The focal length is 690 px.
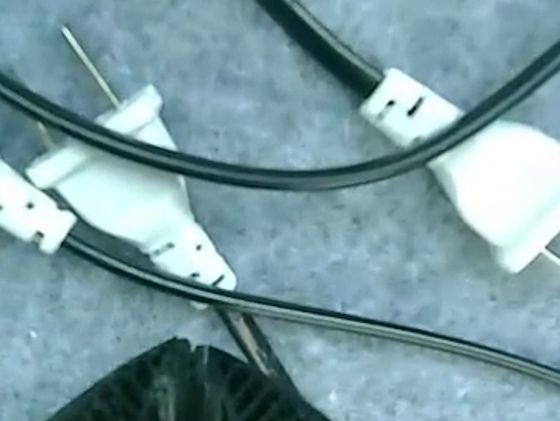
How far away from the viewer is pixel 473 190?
0.393 ft

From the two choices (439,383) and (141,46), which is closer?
(141,46)

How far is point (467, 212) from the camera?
0.121m

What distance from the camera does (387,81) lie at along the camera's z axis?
117mm

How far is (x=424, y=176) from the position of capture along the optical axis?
5.02 inches

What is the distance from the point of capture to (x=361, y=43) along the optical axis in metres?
0.119

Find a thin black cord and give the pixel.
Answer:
(247, 331)

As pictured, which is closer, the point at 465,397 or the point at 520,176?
the point at 520,176

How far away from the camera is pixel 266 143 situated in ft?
0.407

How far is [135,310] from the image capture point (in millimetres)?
135

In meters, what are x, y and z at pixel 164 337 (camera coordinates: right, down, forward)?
(-0.023, 0.026, 0.137)

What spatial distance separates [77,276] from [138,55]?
1.74 inches

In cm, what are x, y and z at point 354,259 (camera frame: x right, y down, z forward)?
(1.4, 0.9, 13.3)

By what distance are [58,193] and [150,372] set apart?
0.112 ft

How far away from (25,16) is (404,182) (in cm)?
7.2

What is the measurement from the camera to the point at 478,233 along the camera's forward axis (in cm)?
12.3

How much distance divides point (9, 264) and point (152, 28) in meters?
0.053
